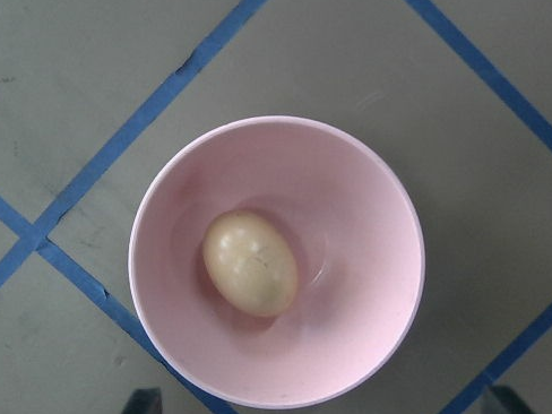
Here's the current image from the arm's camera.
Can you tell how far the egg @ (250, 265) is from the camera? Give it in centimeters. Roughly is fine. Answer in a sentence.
Relative to the camera, the egg @ (250, 265) sits at a depth of 26 cm.
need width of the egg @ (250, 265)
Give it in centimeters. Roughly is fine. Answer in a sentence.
The egg @ (250, 265) is approximately 6 cm in width.
